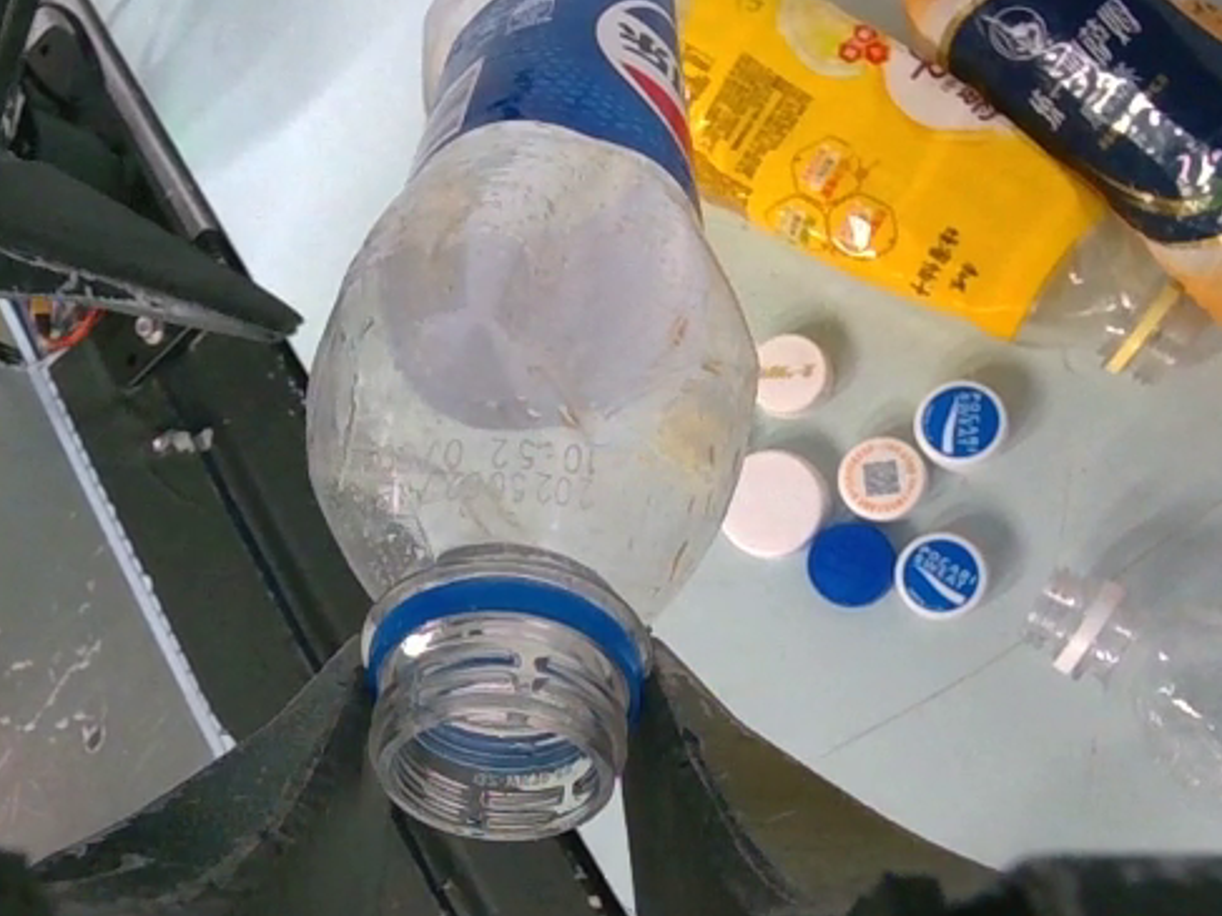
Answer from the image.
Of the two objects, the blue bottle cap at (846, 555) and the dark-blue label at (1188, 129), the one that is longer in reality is the dark-blue label.
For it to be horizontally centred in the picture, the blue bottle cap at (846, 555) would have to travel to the left.
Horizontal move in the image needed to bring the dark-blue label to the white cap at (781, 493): left.
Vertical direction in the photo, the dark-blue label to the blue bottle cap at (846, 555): down.
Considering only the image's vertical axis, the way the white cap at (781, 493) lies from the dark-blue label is down.
